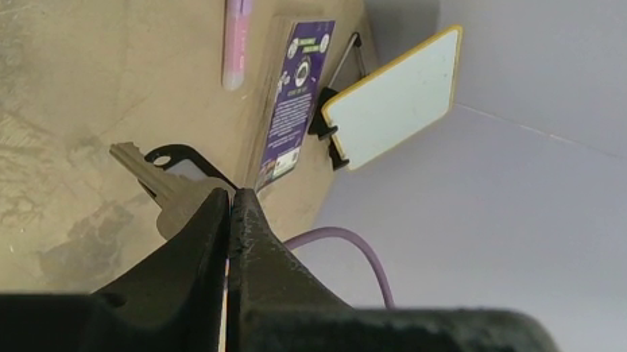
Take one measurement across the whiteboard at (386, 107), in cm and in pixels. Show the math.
Real span ≈ 21.1 cm
Endpoints: (333, 139), (456, 66)
Apparent span = sqrt((456 - 333)^2 + (139 - 66)^2) = 143 px
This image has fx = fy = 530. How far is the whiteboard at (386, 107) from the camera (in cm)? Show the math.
Depth = focal length * real span / apparent span = 530 * 21.1 / 143 = 78.2 cm
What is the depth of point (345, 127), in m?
0.754
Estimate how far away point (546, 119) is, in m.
0.859
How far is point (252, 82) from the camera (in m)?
0.538
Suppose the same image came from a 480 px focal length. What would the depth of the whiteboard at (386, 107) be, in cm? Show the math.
Depth = focal length * real span / apparent span = 480 * 21.1 / 143 = 70.8 cm
